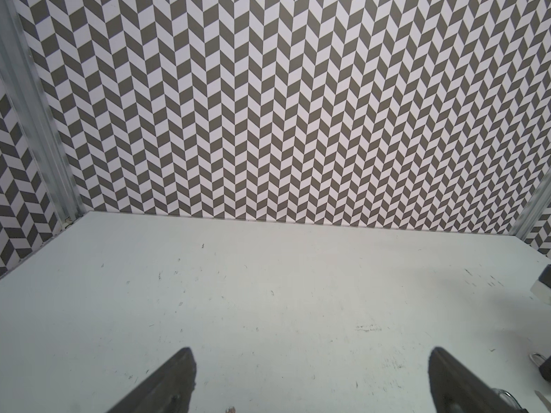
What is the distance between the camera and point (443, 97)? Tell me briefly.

In camera coordinates, point (443, 97) has a depth of 0.490 m.

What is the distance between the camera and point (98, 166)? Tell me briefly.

In camera coordinates, point (98, 166) has a depth of 0.530 m.

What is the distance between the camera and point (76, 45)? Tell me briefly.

In camera coordinates, point (76, 45) has a depth of 0.448 m.

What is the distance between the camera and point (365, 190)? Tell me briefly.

In camera coordinates, point (365, 190) has a depth of 0.577 m.

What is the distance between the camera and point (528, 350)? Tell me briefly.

In camera coordinates, point (528, 350) has a depth of 0.297 m.

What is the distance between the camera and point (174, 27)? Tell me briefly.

In camera coordinates, point (174, 27) has a depth of 0.435 m.

